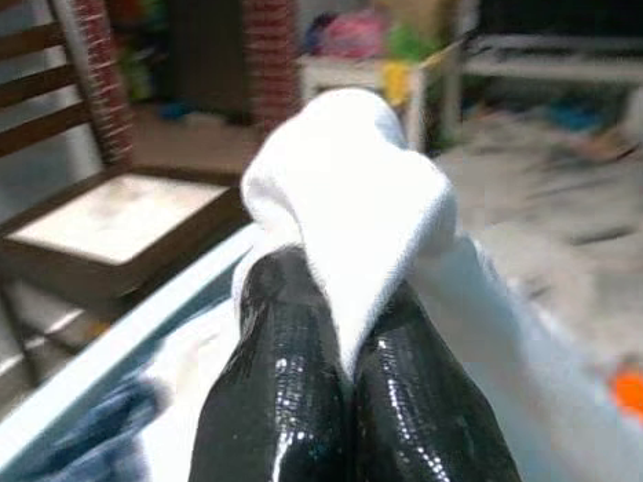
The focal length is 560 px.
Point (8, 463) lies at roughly 25.4 centimetres from the camera.
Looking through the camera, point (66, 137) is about 109.7 centimetres away.
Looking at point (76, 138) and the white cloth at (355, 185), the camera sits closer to the white cloth at (355, 185).
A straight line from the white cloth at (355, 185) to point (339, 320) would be 2.5 centimetres long.
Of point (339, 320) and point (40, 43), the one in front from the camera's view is point (339, 320).
